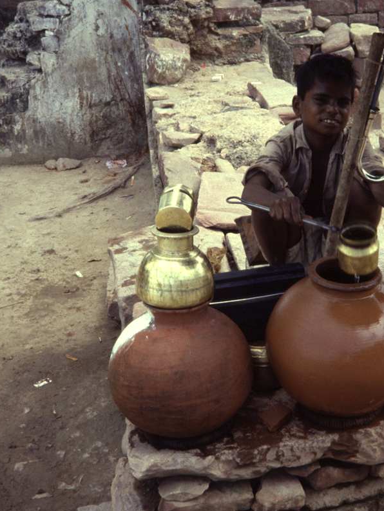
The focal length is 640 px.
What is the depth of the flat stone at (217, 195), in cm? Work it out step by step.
Edge pixels: (222, 172), (222, 229)
Real size: about 30.4 cm
Size in the image = 229 - 172 = 57 px
Distance from the camera = focal length * real size / size in the image = 640 * 30.4 / 57 = 341.3 cm
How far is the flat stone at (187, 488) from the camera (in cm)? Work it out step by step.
Edge pixels: (158, 486), (209, 486)
Real size: about 13.9 cm
Size in the image = 209 - 158 = 51 px
Distance from the camera = focal length * real size / size in the image = 640 * 13.9 / 51 = 174.4 cm
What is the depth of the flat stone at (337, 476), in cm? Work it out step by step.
Edge pixels: (307, 481), (368, 466)
Real size: about 18.3 cm
Size in the image = sqrt((368 - 307)^2 + (481 - 466)^2) = 63 px
Distance from the camera = focal length * real size / size in the image = 640 * 18.3 / 63 = 185.9 cm
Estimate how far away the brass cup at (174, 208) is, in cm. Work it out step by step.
Edge pixels: (177, 183), (177, 232)
Real size: about 12.7 cm
Size in the image = 232 - 183 = 49 px
Distance from the camera = focal length * real size / size in the image = 640 * 12.7 / 49 = 165.9 cm
